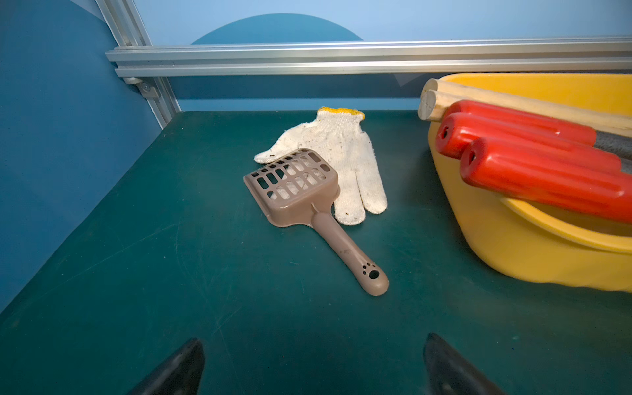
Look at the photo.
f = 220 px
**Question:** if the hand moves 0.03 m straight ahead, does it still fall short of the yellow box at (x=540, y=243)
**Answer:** Yes

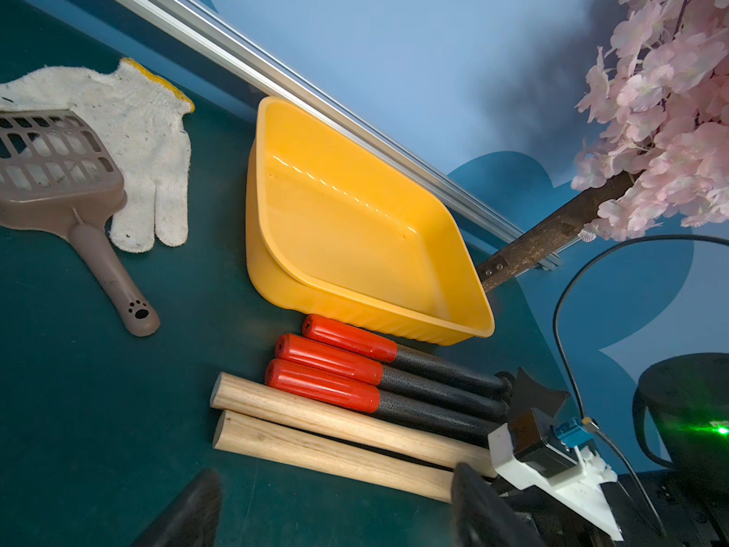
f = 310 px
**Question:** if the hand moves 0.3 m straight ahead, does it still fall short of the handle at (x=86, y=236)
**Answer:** No

